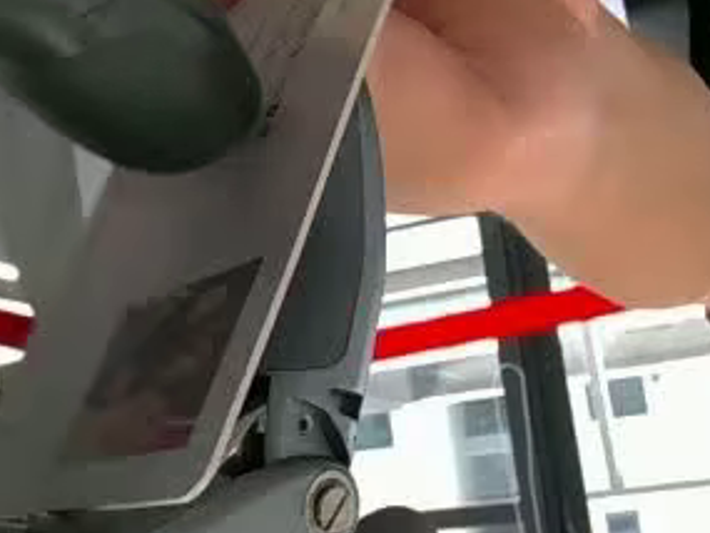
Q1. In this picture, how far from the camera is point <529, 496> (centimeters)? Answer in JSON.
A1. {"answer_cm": 342.1}

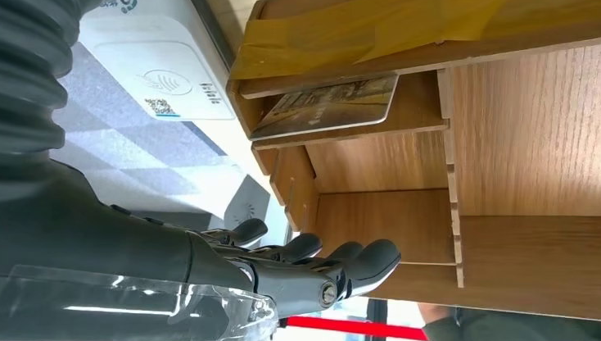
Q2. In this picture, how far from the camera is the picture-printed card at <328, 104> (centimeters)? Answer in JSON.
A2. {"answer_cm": 13.7}

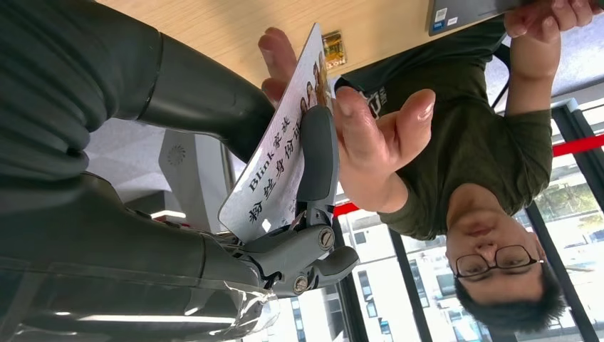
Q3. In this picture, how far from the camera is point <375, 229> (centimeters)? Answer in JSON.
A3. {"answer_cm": 349.2}

